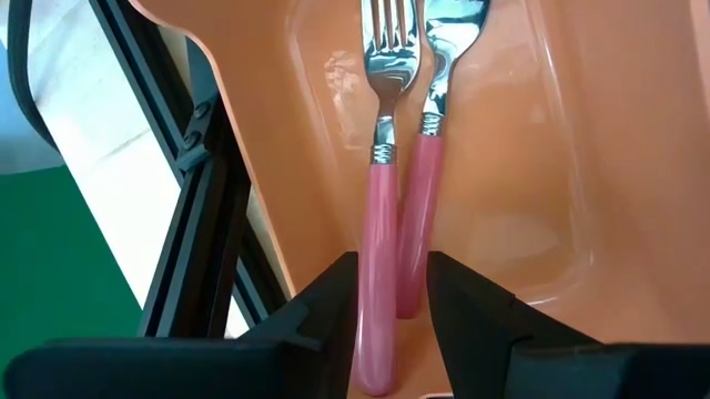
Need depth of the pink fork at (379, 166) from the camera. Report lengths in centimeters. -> 15.8 centimeters.
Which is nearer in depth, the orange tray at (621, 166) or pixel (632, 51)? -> Pixel (632, 51).
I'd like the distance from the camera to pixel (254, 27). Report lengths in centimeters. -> 16.5 centimeters.
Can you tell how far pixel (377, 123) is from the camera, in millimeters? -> 165 millimeters.
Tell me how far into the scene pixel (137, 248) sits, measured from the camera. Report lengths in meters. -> 0.281 meters.
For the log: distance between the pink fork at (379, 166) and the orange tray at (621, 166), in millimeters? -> 94 millimeters.
